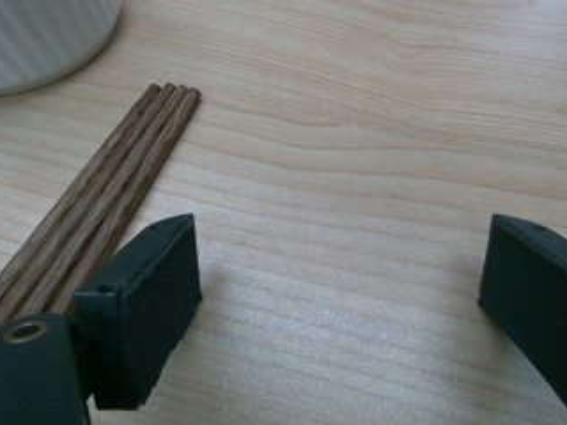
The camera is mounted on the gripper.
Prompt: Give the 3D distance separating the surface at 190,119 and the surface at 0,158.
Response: approximately 6.3 centimeters

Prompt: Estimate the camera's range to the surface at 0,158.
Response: approximately 13.2 centimeters

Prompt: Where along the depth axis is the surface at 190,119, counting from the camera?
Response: approximately 13.6 centimeters

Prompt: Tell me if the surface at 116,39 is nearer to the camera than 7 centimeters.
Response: no

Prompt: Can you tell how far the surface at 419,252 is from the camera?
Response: approximately 10.7 centimeters

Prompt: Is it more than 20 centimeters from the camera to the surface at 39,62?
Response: no

